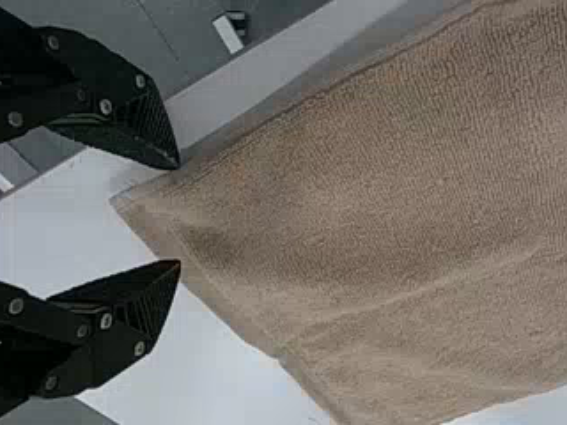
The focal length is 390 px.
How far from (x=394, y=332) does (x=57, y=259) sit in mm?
220

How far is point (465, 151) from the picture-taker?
19.1cm

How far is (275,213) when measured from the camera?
0.208 meters

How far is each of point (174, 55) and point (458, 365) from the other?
3.064 ft

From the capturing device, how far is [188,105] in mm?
184

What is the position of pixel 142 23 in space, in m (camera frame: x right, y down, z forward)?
(-0.328, -0.444, 0.925)

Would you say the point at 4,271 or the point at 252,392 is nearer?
the point at 4,271

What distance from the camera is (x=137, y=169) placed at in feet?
0.664

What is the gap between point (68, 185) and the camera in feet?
0.683

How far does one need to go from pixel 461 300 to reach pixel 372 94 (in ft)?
0.528

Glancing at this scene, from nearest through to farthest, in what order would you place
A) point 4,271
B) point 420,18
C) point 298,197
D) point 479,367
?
point 420,18 < point 298,197 < point 4,271 < point 479,367

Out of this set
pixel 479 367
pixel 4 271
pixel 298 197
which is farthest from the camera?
pixel 479 367

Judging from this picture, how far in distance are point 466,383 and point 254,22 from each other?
2.864ft

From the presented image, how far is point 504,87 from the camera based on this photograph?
17.3cm

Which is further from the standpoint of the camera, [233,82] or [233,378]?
[233,378]

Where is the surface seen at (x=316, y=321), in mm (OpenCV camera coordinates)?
(23, 74, 260)

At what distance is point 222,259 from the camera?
22.6cm

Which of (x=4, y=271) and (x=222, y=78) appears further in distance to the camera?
(x=4, y=271)

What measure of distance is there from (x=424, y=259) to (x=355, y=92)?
108mm

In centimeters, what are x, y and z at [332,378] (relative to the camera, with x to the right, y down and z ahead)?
(3.9, 13.1, 30.2)

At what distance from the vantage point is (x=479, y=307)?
258 mm

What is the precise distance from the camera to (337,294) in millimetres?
232

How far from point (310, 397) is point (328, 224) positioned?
17.0cm
